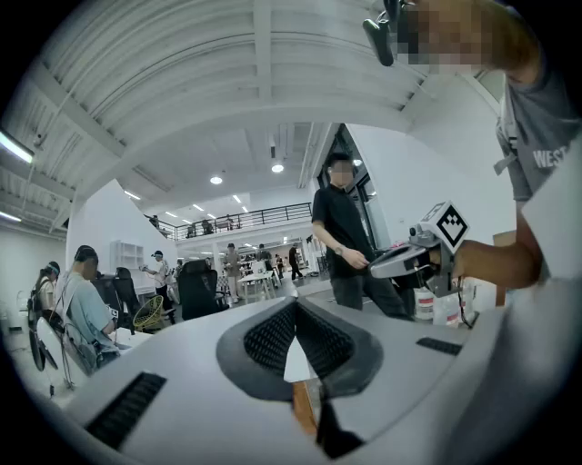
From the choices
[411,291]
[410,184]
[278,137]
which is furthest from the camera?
[278,137]

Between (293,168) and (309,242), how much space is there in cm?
380.3

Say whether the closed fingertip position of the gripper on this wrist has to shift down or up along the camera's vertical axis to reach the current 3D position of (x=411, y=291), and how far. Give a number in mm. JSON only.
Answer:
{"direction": "down", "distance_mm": 637}

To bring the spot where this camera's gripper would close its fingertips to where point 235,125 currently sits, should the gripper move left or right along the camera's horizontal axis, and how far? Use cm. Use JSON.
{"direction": "left", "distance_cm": 58.1}

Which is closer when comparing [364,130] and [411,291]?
[411,291]

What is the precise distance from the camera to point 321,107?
1.097 meters

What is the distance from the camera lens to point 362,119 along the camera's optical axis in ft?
4.112

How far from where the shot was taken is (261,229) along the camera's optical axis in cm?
647.2

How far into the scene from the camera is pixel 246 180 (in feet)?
21.513

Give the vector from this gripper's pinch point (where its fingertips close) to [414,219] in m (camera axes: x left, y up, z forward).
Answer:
(-1.890, 0.241, 1.609)

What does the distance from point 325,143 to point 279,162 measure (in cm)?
247.0

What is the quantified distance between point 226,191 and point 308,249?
518.6cm

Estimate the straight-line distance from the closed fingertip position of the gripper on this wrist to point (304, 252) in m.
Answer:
6.874

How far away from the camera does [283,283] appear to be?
516.1 centimetres

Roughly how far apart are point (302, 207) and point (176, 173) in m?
6.291

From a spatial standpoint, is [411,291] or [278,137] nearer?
[411,291]

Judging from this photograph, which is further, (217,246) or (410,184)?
(217,246)

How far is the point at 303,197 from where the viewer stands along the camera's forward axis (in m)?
7.111

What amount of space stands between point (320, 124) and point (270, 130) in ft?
5.606

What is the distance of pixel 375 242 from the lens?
318.0cm

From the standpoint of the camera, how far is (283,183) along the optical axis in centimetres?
688.0

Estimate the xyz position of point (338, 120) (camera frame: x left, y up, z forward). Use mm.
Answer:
(-530, 1275, 1271)

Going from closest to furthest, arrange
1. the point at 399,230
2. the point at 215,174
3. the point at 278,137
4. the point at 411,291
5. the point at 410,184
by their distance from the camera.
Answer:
the point at 411,291
the point at 410,184
the point at 399,230
the point at 278,137
the point at 215,174

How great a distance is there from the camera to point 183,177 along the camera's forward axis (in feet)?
17.309

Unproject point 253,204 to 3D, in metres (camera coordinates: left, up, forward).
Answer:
(2.039, 1.391, 6.928)

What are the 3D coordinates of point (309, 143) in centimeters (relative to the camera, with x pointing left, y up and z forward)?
(-61.7, 313.6, 439.6)

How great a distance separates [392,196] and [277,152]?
478.6 centimetres
